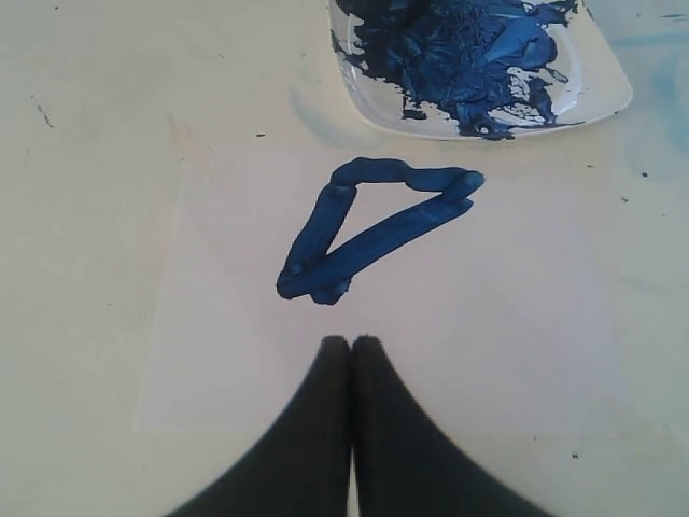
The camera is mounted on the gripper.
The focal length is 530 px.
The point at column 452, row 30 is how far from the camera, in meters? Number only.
0.479
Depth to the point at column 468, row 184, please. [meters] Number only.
0.403
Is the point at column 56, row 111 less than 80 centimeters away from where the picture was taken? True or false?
True.
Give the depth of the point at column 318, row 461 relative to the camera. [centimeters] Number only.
7.0
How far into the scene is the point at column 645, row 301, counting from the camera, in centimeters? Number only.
35.8
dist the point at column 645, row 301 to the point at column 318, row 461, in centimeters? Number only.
35.4
